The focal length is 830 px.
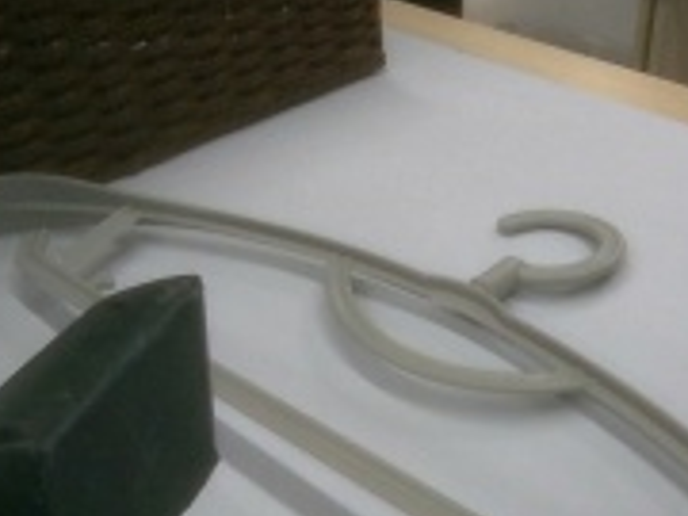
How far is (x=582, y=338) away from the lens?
0.305 m

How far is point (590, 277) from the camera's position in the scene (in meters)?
0.324

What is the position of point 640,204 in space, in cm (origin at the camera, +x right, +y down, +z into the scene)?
(14.1, -2.5, 38.0)

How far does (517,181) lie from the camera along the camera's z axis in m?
0.407

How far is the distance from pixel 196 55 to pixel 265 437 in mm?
237

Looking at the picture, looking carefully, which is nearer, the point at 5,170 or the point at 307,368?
the point at 307,368

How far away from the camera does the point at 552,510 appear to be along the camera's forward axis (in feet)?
0.793

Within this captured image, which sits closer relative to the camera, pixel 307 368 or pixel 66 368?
pixel 66 368

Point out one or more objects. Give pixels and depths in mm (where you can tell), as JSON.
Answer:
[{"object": "hanger", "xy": [449, 372]}, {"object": "basket", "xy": [17, 51], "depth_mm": 385}]

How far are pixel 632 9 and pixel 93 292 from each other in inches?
69.93

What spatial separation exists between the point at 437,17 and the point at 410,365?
0.425 metres

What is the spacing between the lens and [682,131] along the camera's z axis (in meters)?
0.439

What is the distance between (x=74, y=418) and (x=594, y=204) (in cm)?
34.5

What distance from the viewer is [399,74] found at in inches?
20.77

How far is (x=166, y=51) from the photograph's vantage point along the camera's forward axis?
0.428 m

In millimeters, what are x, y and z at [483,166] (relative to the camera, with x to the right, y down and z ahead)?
(72, -47, 422)

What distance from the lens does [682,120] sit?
489 mm

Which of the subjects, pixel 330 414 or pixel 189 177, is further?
pixel 189 177
